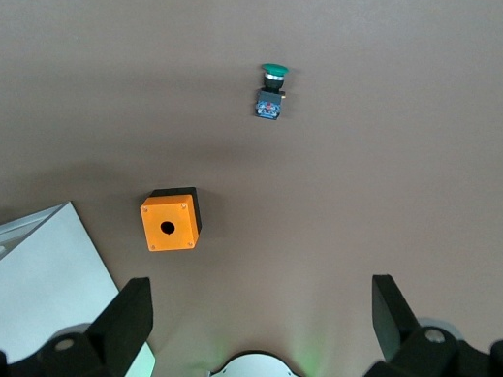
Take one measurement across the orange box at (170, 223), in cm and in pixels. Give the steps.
Physical size ≈ 9.6 cm
Endpoints: (168, 189), (173, 249)
Size in the image = √((173 − 168)² + (249 − 189)²) = 60 px
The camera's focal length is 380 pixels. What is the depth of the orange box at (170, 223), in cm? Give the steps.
Distance = focal length × physical size ÷ size in the image = 380 × 9.6 ÷ 60 = 60.8 cm
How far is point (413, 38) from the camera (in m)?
0.56
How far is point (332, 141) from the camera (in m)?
0.60
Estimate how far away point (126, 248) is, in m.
0.65
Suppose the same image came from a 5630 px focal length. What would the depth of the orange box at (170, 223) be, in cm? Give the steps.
Distance = focal length × physical size ÷ size in the image = 5630 × 9.6 ÷ 60 = 900.8 cm
